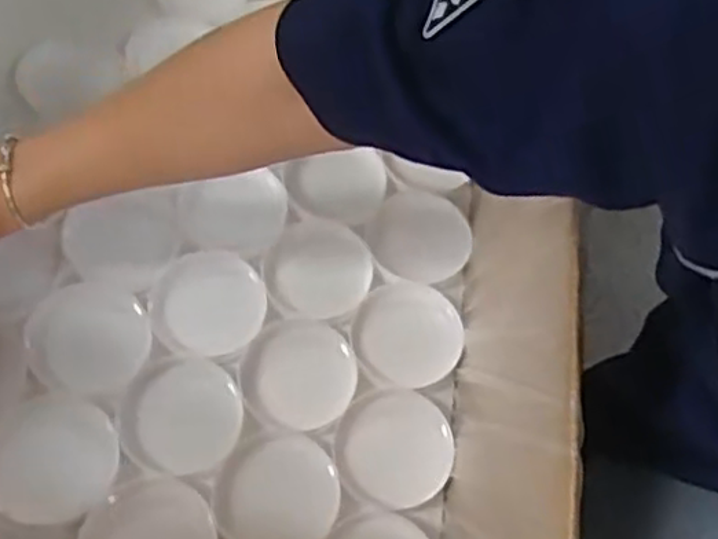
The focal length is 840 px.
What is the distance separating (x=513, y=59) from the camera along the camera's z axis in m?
0.275

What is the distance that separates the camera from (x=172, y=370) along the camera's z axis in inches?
21.83

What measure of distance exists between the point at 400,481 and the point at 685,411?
0.183 metres

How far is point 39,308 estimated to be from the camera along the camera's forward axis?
21.69 inches

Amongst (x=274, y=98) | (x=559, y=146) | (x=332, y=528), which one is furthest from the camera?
(x=332, y=528)

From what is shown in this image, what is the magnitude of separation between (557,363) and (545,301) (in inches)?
1.60

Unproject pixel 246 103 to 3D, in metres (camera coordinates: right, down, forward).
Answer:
(-0.052, -0.077, 0.392)

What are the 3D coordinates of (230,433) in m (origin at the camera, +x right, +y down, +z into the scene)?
(-0.081, 0.104, 0.532)

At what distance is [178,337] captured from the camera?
0.564 meters

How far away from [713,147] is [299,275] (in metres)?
0.384

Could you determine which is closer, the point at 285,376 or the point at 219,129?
the point at 219,129

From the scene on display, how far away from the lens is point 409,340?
0.590 metres

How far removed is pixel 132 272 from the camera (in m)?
0.587

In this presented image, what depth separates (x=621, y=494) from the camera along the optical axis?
47.9 centimetres

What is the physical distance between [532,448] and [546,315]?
63 mm

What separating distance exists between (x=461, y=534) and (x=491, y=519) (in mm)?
61

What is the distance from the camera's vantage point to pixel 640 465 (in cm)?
46.8

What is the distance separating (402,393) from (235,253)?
0.500 ft

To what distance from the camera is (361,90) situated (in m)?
0.340

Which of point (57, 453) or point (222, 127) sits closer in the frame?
point (222, 127)

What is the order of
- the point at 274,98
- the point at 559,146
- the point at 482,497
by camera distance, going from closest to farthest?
the point at 559,146 < the point at 274,98 < the point at 482,497

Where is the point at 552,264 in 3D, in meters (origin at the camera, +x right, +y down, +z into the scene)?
(0.095, -0.002, 0.406)
